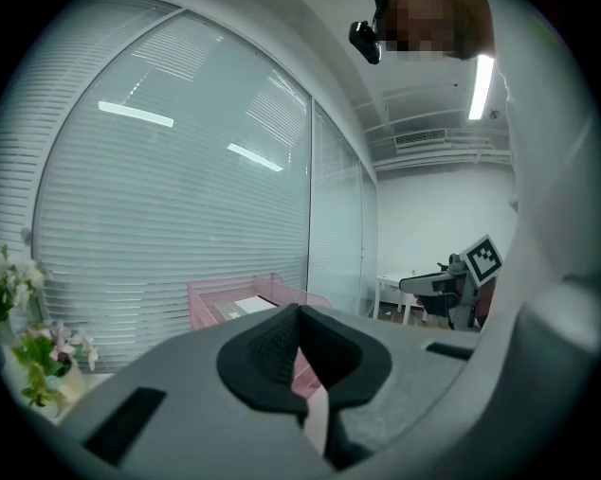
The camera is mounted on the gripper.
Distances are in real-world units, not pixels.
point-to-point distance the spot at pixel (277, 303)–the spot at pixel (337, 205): 93.9 centimeters
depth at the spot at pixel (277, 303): 42.2 centimeters
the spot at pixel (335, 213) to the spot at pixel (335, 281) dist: 53.6 centimeters
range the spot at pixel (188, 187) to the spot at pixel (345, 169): 135.6 centimeters
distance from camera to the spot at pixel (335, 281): 108.7 centimeters
